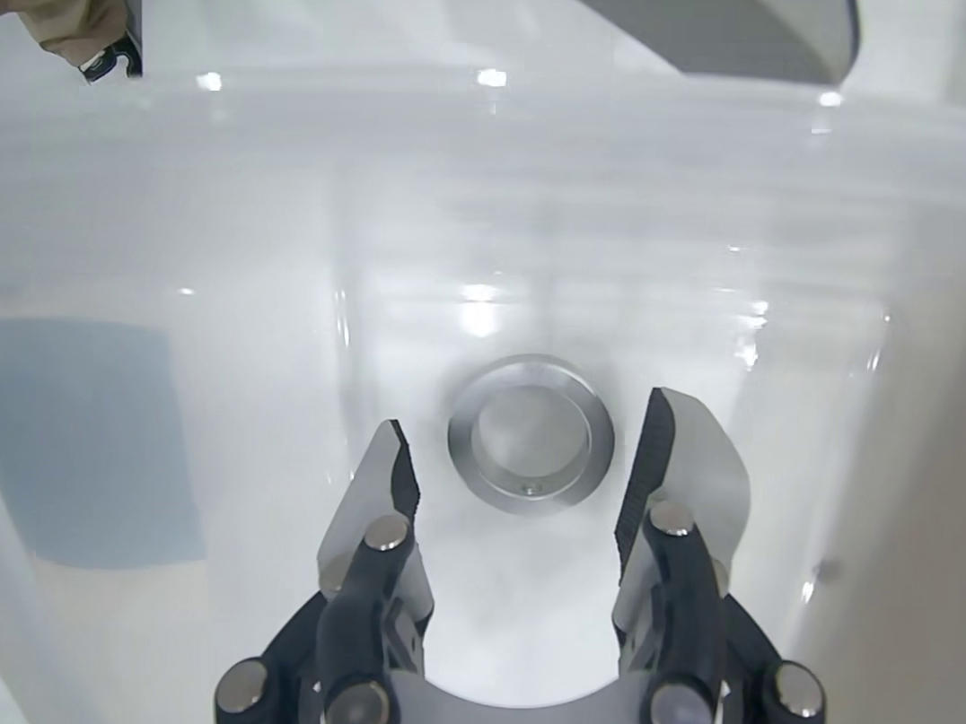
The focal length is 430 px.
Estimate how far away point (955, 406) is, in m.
0.120
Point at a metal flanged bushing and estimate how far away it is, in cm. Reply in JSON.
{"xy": [531, 430], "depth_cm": 14.0}
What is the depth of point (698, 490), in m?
0.092
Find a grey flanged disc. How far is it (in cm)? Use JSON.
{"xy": [514, 492], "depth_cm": 14.0}
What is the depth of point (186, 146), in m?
0.117
